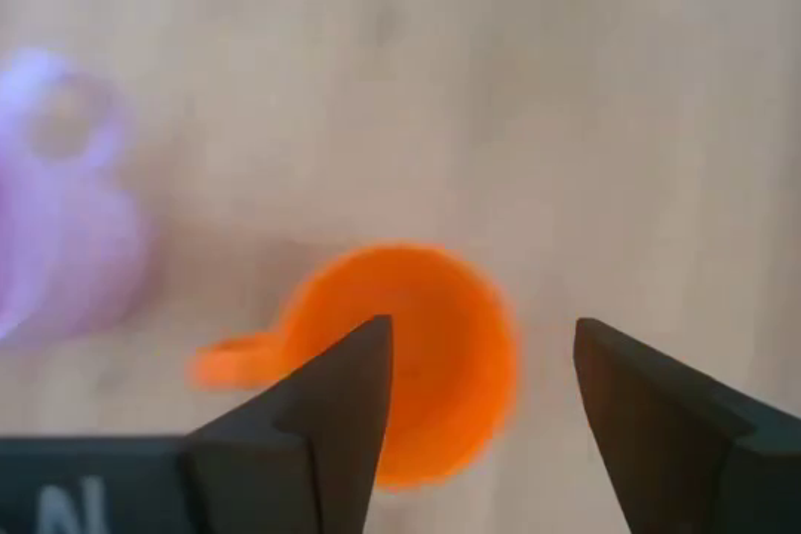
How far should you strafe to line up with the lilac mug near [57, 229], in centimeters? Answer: Left: 15.1 cm
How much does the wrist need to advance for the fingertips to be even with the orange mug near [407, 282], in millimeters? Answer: ~57 mm
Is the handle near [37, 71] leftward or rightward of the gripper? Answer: Left
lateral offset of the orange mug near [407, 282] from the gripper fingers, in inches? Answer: Left: 0.9 in
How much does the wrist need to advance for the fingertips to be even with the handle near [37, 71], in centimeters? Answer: ~14.5 cm
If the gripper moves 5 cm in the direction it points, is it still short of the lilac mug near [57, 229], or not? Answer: Yes
